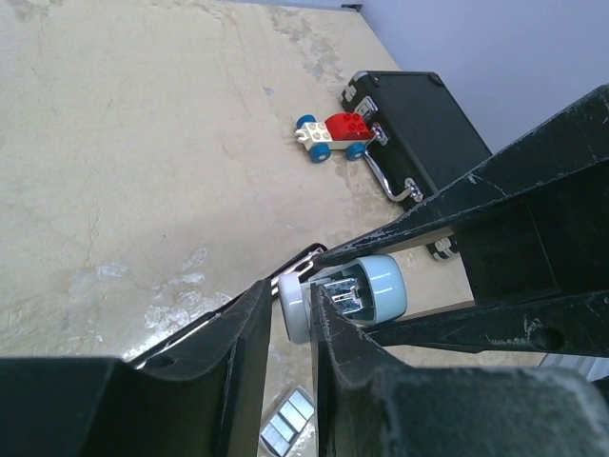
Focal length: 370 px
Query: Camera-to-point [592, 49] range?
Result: 539 mm
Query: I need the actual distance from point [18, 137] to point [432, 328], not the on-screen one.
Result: 388 mm
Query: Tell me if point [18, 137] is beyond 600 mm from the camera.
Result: no
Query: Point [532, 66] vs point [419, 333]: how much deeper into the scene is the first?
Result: 458 mm
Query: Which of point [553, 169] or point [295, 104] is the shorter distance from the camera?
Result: point [553, 169]
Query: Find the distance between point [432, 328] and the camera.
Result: 138 mm
